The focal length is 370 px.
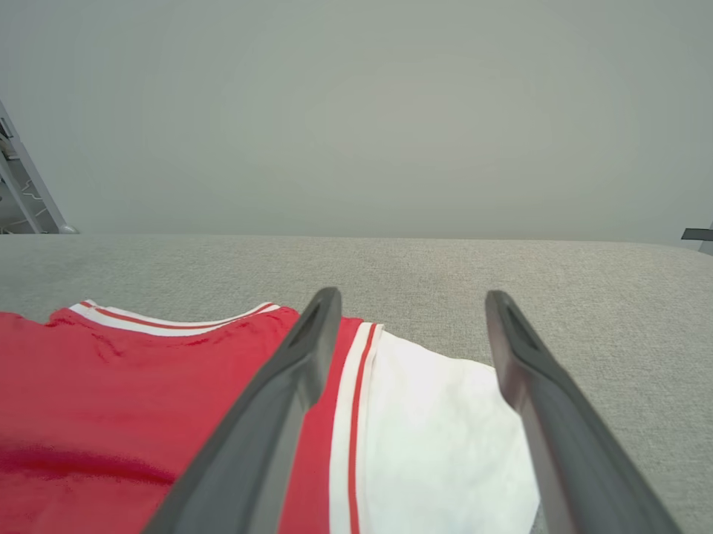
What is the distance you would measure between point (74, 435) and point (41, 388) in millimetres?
61

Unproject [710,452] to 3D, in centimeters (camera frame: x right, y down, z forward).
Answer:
(18.5, 9.9, 16.7)

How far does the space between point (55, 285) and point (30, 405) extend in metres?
0.16

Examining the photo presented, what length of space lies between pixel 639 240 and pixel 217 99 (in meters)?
0.69

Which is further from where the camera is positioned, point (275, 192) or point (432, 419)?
point (275, 192)

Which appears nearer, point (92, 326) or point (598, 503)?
point (598, 503)

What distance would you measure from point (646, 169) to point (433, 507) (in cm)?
54.6

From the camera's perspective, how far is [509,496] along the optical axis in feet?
0.53

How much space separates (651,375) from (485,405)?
0.12 metres

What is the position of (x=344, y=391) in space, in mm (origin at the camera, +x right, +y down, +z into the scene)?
(-6, 74, 218)

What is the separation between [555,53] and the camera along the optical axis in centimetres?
42.4

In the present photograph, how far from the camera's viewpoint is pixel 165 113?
0.60 m

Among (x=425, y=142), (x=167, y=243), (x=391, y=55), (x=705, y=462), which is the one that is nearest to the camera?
(x=705, y=462)

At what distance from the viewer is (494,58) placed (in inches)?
17.53

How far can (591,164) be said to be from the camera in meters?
0.48

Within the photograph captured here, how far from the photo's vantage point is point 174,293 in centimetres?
32.5

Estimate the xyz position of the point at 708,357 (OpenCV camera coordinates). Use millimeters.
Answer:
(239, 62, 218)

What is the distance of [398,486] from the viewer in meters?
0.17

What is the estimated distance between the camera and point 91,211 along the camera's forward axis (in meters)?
0.76

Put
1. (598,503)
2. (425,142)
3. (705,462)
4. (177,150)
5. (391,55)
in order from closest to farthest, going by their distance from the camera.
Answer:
(598,503), (705,462), (391,55), (425,142), (177,150)

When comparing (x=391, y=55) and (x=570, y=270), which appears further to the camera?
(x=391, y=55)

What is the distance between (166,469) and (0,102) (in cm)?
79.5

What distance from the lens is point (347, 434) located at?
0.643 feet
